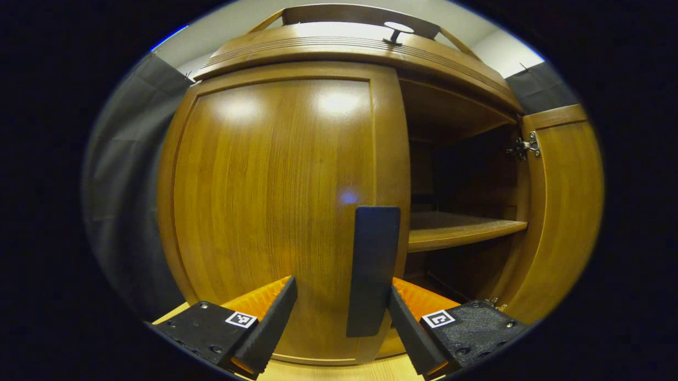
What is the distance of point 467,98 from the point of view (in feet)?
0.540

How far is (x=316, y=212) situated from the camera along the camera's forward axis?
5.59 inches

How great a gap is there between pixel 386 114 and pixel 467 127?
0.261 meters

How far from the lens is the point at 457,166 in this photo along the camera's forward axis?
14.76 inches

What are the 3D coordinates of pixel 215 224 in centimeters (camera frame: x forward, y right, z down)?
(13.5, -11.8, 3.6)

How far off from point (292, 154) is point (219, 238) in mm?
116

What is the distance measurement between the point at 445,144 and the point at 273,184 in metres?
0.458

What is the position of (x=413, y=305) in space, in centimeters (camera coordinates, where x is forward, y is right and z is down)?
(8.1, 4.7, 8.4)

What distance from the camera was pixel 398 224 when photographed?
11.8cm

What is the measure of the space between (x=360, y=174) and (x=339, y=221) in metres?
0.048

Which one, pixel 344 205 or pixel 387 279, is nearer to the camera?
pixel 387 279

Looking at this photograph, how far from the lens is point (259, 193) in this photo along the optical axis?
140 mm

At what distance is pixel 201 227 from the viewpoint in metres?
0.134

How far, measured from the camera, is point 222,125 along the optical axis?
0.449 feet

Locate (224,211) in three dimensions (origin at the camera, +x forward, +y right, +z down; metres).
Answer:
(0.136, -0.107, 0.021)

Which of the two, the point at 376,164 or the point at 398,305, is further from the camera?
the point at 376,164

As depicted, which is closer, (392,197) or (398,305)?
(398,305)

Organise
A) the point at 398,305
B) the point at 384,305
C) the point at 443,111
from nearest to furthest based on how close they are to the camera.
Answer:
the point at 398,305 < the point at 384,305 < the point at 443,111

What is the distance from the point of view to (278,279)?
0.136 metres

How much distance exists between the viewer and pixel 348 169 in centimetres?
14.5

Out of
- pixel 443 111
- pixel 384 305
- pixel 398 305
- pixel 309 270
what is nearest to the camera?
pixel 398 305

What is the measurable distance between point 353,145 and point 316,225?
0.083m

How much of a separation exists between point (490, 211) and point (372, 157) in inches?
13.09
